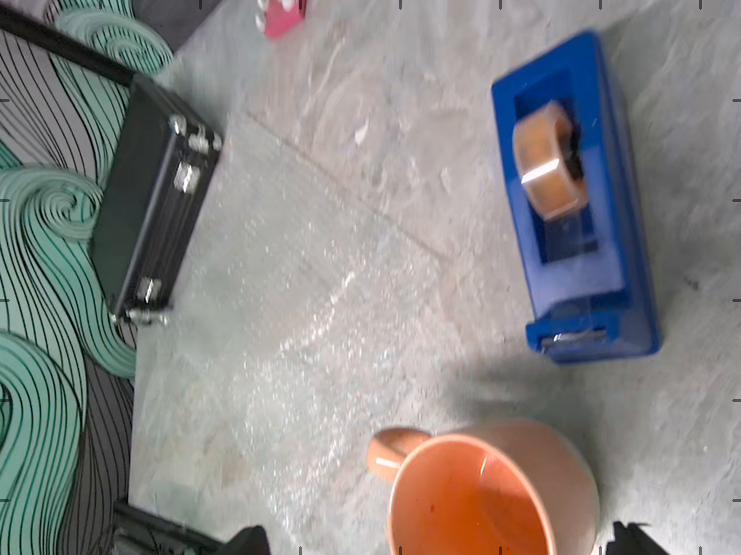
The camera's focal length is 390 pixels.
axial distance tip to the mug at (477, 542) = 9.8 cm
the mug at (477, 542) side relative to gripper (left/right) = right
